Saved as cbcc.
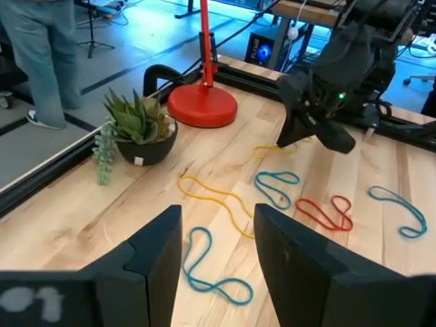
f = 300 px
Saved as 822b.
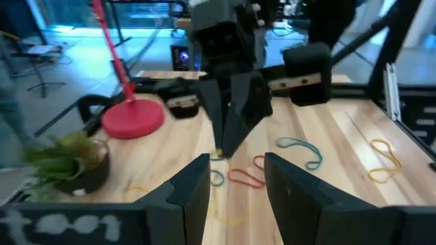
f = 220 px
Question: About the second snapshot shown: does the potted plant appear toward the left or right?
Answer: Left

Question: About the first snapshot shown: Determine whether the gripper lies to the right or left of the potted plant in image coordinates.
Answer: Right

